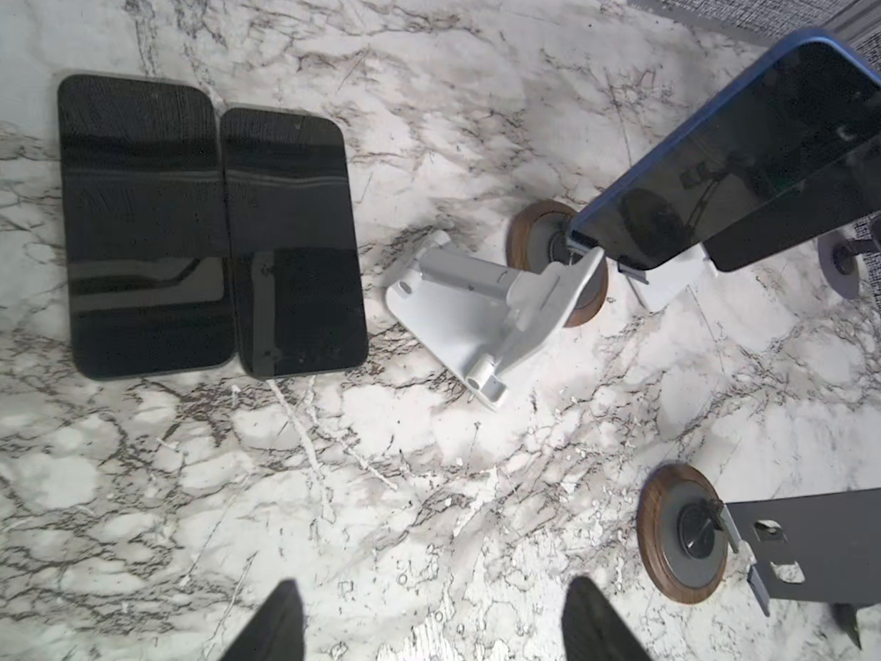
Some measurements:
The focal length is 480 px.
Measured horizontally, which side edge of the photo is a longer distance from the black phone near (x=150, y=310): right or left?
Answer:
Right.
If you were moving the black phone near (x=150, y=310) instead, would you move it left or right, as the camera sees it, to put it dead centre?
Answer:
Right.
